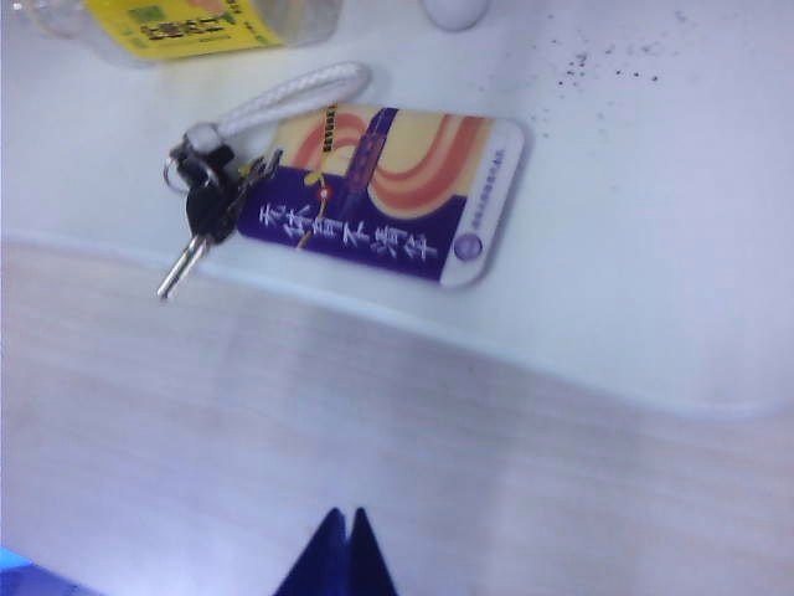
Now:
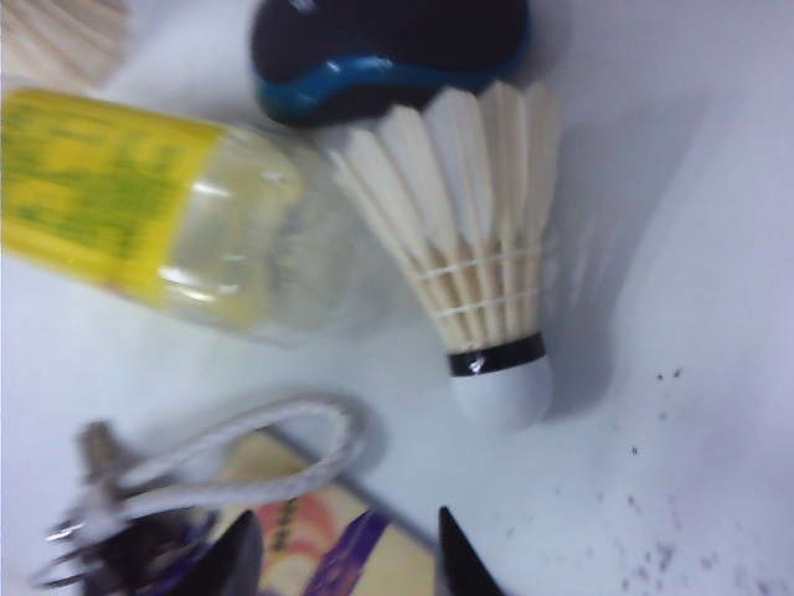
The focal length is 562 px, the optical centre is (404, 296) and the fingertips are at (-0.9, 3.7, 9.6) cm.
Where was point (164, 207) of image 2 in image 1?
out of view
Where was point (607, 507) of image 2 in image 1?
[539, 50]
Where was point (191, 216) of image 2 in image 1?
out of view
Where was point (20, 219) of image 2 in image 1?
out of view
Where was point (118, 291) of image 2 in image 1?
out of view
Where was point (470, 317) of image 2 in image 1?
out of view
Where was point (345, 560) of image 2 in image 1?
[374, 136]
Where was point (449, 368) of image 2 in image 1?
out of view
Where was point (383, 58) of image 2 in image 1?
out of view
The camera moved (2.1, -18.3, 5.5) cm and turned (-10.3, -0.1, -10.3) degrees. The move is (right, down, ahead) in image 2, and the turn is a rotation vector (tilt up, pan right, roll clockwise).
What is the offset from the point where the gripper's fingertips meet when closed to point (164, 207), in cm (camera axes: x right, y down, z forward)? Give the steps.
Match in image 1: out of view, so can't triangulate
Estimated depth ≈ 14.4 cm
Right of the camera = (x - centre x) × depth / focal length = (164 - 404) × 14.4 / 562 = -6.1 cm
Down from the camera = (y - centre y) × depth / focal length = (207 - 296) × 14.4 / 562 = -2.3 cm
Offset = (right, down, depth) - fingertips = (-6.1, -2.3, 14.4) - (-0.9, 3.7, 9.6) = (-5.2, -6.0, 4.8) cm
Between the fingers? no
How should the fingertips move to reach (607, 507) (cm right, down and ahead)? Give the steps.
Match in image 1: (539, 50)
Lens distortion: small
Corrected for the turn = (539, 50) rotated by (10.3, 0.1, 10.3) degrees = (609, -49)
Shift in y = -49 - 507 = -556 px
Pixels from centre = -49 - 296 = -345 px
Depth = (focal length × move down - pixels from centre × move ahead) / shift = (562 × (-18.3) - (-345) × 5.5) / (-556) = (-10284.6 - (-1897.5)) / (-556) = -8387.1 / (-556) = 15.1 cm
Right of the camera = (x - centre x) × depth / focal length = (607 - 404) × 15.1 / 562 = 5.5 cm
Down from the camera = (y - centre y) × depth / focal length = (507 - 296) × 15.1 / 562 = 5.7 cm
Offset = (right, down, depth) - fingertips = (5.5, 5.7, 15.1) - (-0.9, 3.7, 9.6) = (6.4, 2.0, 5.5) cm
Between the fingers? no
